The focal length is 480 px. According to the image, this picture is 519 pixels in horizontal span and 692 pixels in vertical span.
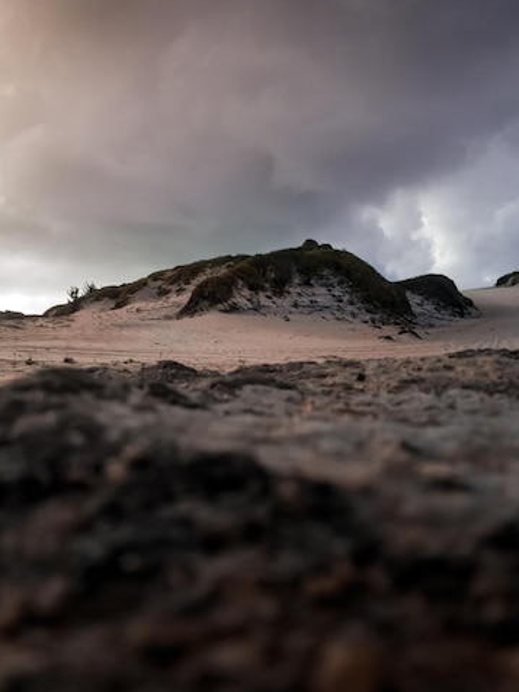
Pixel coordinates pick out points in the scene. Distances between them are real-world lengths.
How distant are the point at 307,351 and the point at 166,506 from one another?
9952 millimetres

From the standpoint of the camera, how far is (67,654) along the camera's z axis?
746mm

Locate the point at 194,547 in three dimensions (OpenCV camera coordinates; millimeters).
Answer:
(-125, 383, 916)

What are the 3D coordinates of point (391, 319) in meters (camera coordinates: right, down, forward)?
(5.93, -1.21, 22.16)

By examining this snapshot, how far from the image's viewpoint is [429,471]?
1.14 m

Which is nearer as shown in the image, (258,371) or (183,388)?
(183,388)

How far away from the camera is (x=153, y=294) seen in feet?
87.0

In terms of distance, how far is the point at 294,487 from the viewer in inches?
41.6

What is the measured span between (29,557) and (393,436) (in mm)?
969

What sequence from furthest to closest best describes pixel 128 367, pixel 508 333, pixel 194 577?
pixel 508 333
pixel 128 367
pixel 194 577

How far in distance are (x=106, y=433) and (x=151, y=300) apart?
25.0m

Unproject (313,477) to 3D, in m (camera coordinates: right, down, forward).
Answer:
(0.12, 0.30, 1.09)

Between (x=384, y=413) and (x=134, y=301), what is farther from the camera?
(x=134, y=301)

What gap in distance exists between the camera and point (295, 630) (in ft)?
2.55

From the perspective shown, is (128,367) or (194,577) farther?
(128,367)

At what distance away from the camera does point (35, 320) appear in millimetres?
18199

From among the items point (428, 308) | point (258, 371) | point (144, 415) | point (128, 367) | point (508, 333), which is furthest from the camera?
point (428, 308)

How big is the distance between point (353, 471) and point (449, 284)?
114ft

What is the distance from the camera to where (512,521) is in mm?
960

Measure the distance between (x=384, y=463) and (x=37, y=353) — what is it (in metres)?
8.71

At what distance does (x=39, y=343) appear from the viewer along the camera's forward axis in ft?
35.0

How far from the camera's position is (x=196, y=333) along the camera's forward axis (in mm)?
14361

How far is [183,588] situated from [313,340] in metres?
13.1
